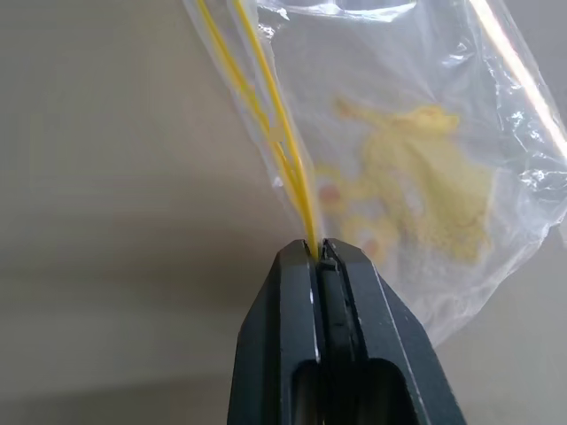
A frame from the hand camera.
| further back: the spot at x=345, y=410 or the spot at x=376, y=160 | spot at x=376, y=160 |
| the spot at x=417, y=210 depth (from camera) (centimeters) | 13.2 |
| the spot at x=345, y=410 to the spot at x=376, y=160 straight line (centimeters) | 9.1 |
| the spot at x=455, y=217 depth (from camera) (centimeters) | 13.7 |
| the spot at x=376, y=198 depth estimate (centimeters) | 12.7 |
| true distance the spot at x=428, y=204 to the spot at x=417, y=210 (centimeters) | 0.6 |
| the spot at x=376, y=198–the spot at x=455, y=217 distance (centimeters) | 3.7 |
